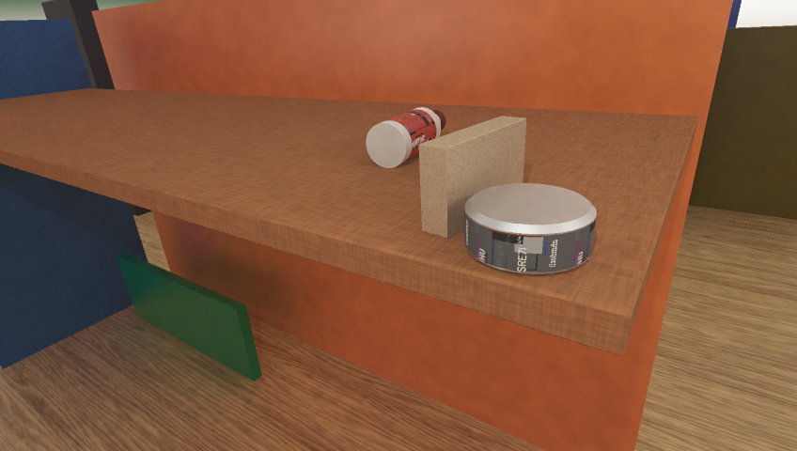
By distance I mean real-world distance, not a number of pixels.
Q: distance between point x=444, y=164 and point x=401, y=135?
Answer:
7.3 inches
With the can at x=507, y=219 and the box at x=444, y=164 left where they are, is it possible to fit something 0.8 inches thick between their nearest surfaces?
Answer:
no
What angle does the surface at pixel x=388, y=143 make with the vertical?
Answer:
0 deg
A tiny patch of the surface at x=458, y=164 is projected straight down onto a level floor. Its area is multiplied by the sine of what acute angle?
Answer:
0 deg
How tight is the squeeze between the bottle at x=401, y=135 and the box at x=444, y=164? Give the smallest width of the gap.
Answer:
4.6 inches
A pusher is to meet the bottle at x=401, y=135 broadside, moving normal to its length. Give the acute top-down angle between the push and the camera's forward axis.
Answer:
63 deg
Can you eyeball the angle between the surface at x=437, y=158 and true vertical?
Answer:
0 deg
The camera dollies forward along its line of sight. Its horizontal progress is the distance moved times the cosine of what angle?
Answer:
24 deg
